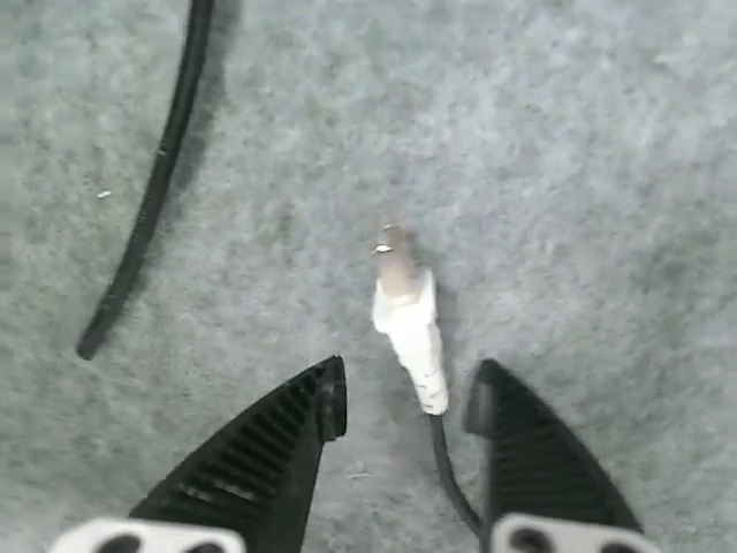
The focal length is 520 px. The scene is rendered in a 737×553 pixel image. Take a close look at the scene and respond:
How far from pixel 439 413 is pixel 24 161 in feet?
0.436

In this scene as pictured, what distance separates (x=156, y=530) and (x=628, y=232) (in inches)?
4.83

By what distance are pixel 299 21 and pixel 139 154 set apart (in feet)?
0.170

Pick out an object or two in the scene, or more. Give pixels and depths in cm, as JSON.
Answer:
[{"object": "small white two-prong plug", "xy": [405, 328], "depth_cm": 14.3}]

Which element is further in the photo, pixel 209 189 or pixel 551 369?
pixel 551 369

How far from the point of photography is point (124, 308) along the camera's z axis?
0.150m

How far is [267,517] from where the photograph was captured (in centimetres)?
8.1

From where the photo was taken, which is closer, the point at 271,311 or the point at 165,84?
the point at 165,84

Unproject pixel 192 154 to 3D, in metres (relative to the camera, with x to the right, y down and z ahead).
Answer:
(-0.046, -0.030, 0.130)

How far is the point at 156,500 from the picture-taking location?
0.264ft

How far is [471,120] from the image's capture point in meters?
0.123

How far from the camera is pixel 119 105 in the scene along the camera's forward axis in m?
0.125

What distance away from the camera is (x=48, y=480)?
0.181 metres

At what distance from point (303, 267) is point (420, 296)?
0.033 metres

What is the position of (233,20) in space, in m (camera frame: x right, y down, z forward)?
(-0.032, -0.057, 0.116)

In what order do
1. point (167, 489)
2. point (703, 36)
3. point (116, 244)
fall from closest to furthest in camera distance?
point (167, 489) → point (703, 36) → point (116, 244)

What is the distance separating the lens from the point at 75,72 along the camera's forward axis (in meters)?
0.122

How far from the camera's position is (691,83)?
118 millimetres
